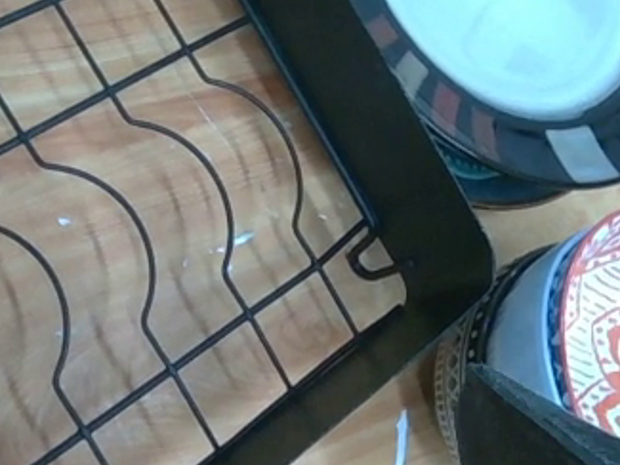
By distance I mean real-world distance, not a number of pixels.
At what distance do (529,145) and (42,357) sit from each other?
0.20 metres

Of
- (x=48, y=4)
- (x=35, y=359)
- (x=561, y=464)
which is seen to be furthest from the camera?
(x=48, y=4)

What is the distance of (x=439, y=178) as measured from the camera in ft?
0.96

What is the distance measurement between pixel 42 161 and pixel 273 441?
128mm

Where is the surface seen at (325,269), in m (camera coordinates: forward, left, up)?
(0.335, -0.005, -0.015)

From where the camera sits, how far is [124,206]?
0.29 m

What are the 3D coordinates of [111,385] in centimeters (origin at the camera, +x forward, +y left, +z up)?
(28.2, 7.0, -5.4)

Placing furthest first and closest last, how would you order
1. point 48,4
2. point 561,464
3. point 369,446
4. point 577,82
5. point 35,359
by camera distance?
1. point 577,82
2. point 369,446
3. point 48,4
4. point 35,359
5. point 561,464

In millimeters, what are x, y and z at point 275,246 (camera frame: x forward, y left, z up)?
(327, 14, -6)

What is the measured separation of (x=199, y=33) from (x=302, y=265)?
3.99 inches

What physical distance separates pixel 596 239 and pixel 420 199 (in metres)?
0.06

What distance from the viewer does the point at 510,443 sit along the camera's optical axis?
0.407ft

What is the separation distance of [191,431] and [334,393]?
2.10 inches

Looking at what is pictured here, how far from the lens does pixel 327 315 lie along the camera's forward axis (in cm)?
33.1

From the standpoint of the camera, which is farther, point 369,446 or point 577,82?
point 577,82

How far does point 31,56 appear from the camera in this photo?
294mm

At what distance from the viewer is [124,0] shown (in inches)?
12.49

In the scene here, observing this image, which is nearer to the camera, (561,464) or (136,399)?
(561,464)

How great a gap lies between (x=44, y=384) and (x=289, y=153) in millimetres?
135

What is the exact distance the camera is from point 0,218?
275 millimetres

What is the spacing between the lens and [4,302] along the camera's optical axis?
0.884ft

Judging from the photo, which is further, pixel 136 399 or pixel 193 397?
pixel 193 397

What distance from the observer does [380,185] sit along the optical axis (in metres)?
0.31
